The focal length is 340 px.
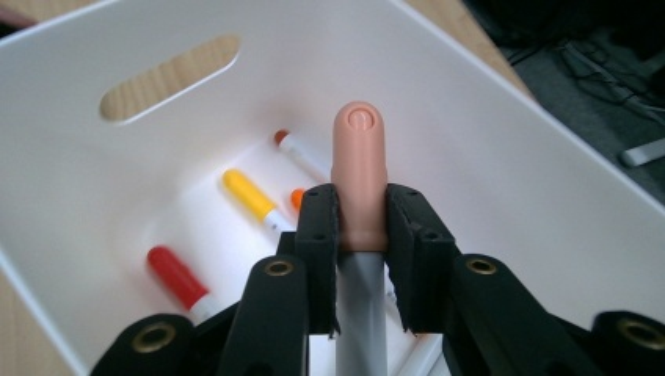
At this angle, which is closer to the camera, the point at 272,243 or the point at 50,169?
the point at 50,169

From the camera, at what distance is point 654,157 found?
1.344 metres

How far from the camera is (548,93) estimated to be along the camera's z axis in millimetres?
1437

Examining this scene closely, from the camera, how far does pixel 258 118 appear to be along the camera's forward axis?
0.863 feet

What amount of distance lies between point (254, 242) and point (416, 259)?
190 mm

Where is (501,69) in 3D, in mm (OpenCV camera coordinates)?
(197, -139, 392)

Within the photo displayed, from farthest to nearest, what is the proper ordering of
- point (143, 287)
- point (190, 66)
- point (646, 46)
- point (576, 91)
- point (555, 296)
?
1. point (646, 46)
2. point (576, 91)
3. point (190, 66)
4. point (143, 287)
5. point (555, 296)

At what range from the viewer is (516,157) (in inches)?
6.90

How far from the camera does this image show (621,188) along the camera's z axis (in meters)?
0.148

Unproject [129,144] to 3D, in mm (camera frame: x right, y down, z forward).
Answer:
(-110, -24, 185)

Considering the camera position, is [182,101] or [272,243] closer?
[182,101]

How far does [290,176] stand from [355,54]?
0.110 meters

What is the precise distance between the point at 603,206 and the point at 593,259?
1.33 inches

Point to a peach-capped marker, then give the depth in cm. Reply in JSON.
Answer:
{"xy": [359, 168], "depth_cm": 10.0}

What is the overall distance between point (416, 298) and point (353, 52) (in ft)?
0.548

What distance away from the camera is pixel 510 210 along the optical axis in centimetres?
19.8

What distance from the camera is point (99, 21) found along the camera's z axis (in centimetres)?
12.9

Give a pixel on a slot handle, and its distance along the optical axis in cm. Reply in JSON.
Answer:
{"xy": [168, 74], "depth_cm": 29.9}

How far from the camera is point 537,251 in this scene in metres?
0.199
